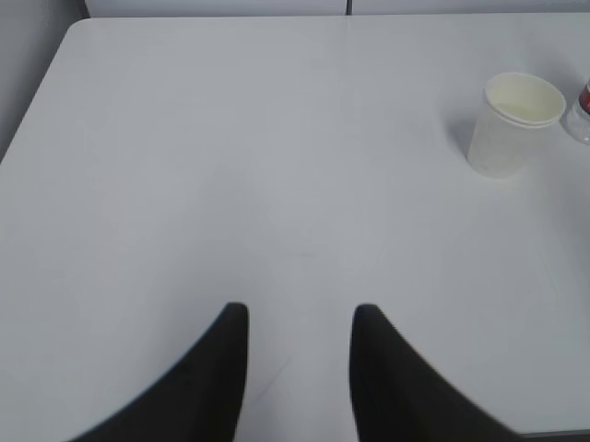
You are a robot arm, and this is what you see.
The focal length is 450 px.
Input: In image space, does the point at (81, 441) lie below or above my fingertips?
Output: below
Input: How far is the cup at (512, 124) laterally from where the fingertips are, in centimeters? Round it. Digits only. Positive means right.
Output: +19
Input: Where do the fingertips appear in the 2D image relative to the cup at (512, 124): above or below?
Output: below
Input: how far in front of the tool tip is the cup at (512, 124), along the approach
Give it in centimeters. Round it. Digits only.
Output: 30
